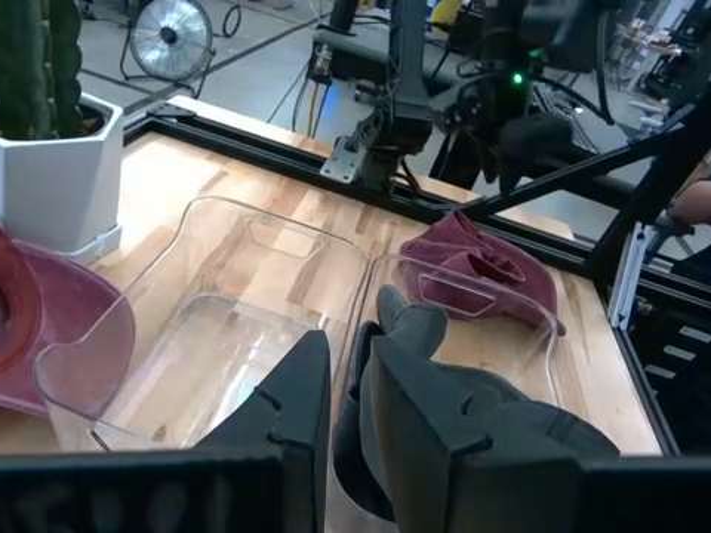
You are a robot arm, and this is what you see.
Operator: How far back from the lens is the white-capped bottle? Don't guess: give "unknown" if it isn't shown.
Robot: unknown
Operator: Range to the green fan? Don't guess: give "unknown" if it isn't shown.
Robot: unknown
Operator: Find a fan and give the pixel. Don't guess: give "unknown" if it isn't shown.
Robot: [168, 30]
